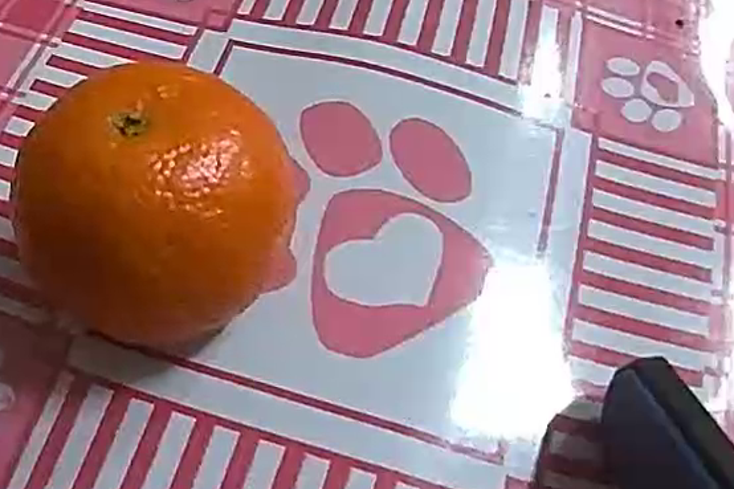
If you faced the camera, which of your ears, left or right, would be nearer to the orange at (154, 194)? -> right
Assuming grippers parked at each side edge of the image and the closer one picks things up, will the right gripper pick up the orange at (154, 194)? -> no
